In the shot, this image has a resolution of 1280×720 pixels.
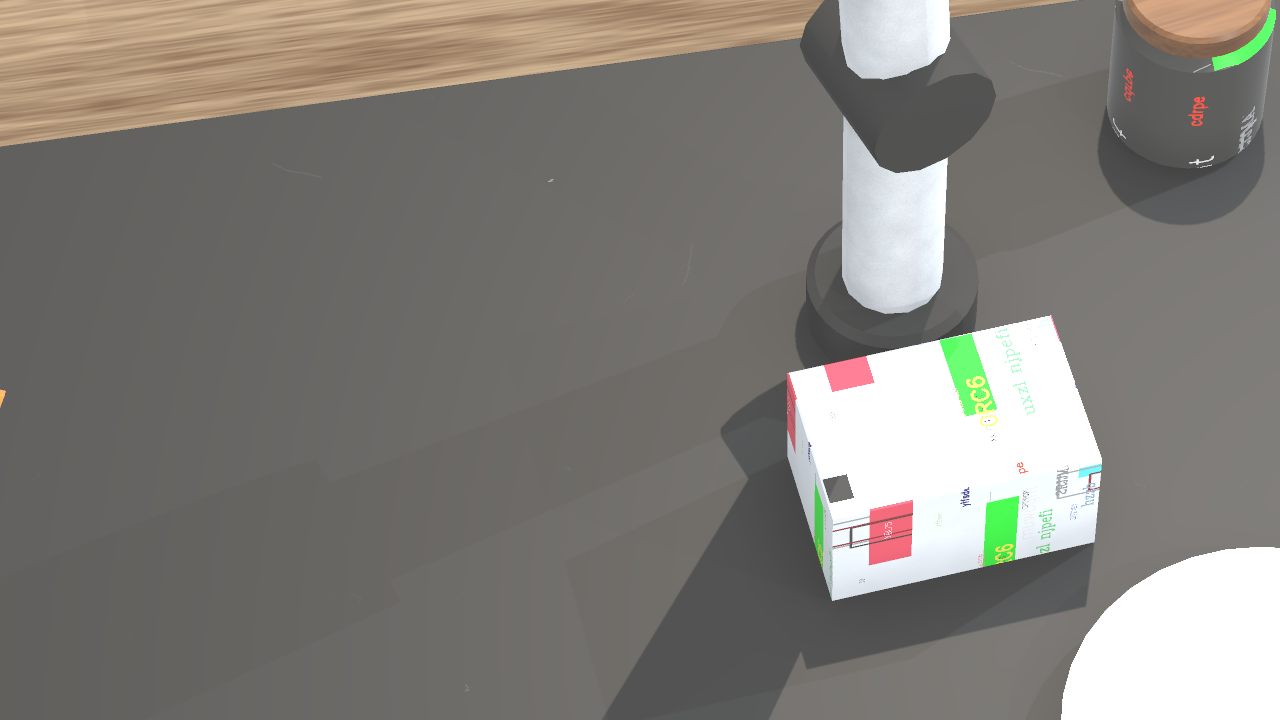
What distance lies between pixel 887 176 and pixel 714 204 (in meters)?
0.185

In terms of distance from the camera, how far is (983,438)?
7.040 feet

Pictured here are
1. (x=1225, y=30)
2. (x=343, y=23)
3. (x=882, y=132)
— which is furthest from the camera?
(x=343, y=23)

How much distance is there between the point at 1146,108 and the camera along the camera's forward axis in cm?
227.7

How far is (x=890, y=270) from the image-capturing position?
2.199m

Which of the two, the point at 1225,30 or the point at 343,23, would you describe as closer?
the point at 1225,30

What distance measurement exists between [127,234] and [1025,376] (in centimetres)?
44.6

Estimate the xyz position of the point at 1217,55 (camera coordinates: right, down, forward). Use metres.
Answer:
(0.267, -0.141, 2.237)

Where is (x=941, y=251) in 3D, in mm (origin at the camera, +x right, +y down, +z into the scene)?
(138, -50, 2211)

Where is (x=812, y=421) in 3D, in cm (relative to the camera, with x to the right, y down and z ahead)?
(7.7, 2.7, 215.3)

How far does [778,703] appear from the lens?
2155 mm

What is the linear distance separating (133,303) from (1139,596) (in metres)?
0.496

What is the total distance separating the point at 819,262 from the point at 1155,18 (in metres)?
0.191

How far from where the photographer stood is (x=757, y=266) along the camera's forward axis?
7.503 feet

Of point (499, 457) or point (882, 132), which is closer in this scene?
point (882, 132)

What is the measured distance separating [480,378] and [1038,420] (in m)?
0.273

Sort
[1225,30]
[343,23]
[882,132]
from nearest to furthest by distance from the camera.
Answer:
1. [882,132]
2. [1225,30]
3. [343,23]

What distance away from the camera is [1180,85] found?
2.251 m

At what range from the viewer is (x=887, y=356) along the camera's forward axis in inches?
85.49

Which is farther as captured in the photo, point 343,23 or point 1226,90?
point 343,23

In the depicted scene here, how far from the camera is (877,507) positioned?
2.128 metres

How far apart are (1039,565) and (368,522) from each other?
1.004 feet

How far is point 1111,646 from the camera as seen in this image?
2.150m
